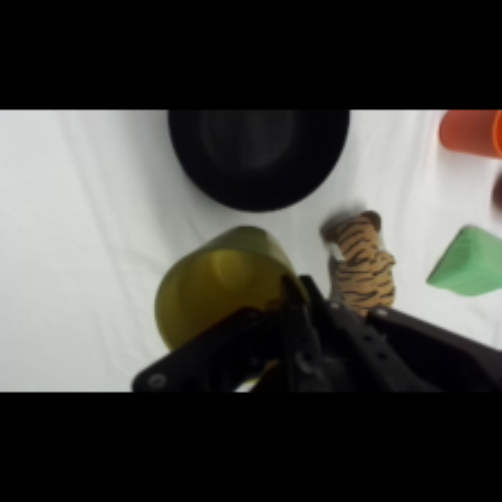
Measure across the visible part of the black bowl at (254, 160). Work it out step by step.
Actual span ~ 15.8 cm
Opposite edges: (182, 161), (335, 161)
Span in the image = 335 - 182 = 153 px
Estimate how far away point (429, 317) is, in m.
0.449
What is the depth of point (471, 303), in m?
0.454
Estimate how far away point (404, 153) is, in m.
0.353
